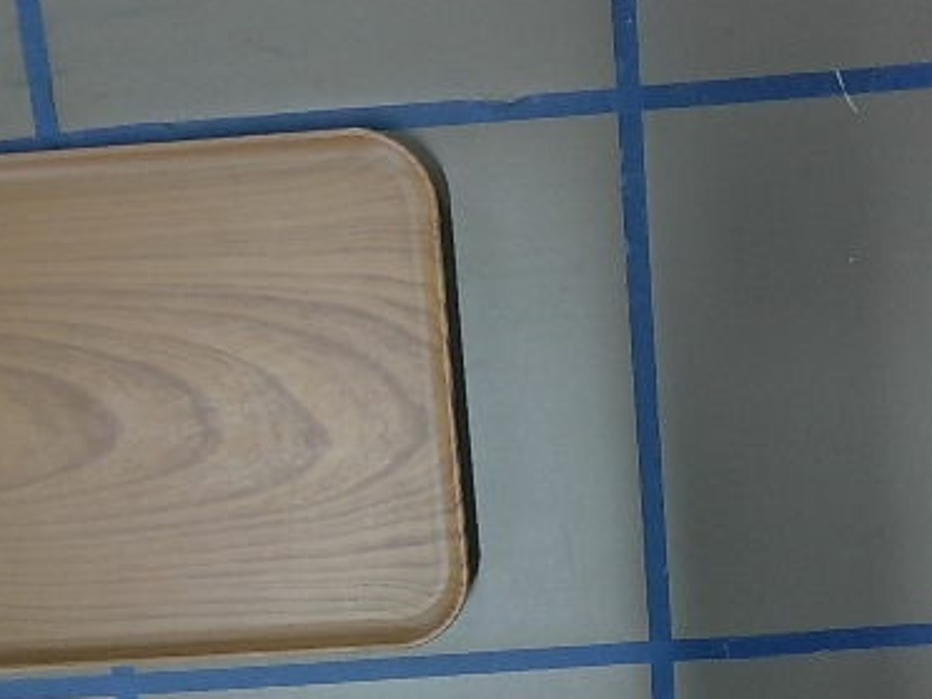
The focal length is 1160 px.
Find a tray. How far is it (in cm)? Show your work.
Location: (88, 402)
Edges: (85, 151), (118, 656)
Size in the image = sqrt((118 - 85)**2 + (656 - 151)**2) = 506 px
True size ~ 22.0 cm
Distance from the camera = focal length * true size / size in the image = 1160 * 22.0 / 506 = 50.4 cm
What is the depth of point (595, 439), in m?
0.495
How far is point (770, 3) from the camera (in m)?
0.464
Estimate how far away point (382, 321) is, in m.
0.486
